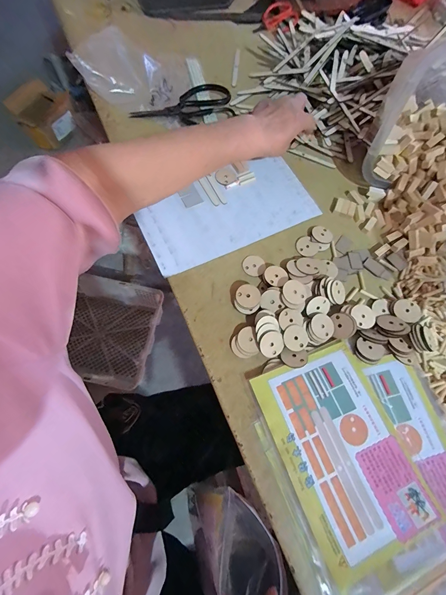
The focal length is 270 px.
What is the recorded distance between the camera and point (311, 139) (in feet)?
1.655

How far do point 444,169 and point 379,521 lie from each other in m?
0.487

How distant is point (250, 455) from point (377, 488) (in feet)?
0.461

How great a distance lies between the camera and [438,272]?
409 millimetres

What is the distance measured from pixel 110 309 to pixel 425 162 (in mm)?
1081

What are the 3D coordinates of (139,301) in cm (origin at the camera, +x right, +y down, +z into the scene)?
(-35.4, 1.7, 114.1)

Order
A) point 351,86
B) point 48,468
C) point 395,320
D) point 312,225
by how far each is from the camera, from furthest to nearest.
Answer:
point 351,86 > point 312,225 > point 395,320 > point 48,468

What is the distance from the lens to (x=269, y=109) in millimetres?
383

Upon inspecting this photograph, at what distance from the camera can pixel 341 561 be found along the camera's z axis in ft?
0.870

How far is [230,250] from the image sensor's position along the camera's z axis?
1.357 feet

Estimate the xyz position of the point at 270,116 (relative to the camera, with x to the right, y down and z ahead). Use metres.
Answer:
(0.066, -0.252, 0.377)

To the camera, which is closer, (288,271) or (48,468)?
(48,468)

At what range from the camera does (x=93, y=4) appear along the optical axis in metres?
0.600

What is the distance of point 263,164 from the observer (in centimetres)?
47.4

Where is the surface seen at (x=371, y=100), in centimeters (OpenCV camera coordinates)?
(26.9, -35.6, 48.9)

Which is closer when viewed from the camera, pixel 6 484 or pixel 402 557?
pixel 6 484

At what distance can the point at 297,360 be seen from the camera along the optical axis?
0.347 metres

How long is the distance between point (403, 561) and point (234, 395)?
225mm

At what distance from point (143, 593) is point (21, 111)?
1.787 metres

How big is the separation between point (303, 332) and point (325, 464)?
152 millimetres

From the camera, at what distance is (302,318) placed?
1.190 feet

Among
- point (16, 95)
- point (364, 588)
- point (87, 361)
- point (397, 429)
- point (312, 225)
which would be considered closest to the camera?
point (364, 588)

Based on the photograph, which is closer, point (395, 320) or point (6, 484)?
point (6, 484)
